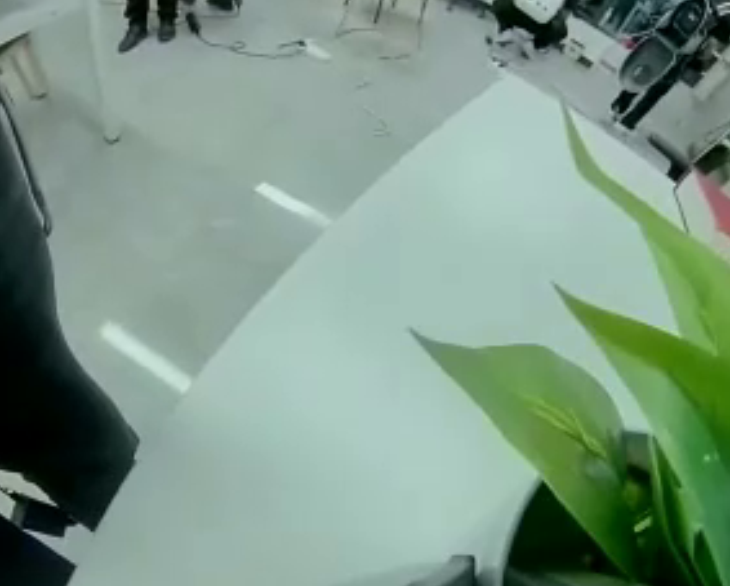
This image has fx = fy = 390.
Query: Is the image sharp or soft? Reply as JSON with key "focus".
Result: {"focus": "soft"}
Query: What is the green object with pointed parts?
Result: a leafy plant
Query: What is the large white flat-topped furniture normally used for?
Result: working or placing things on
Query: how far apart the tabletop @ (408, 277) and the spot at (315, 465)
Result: 14.6 cm
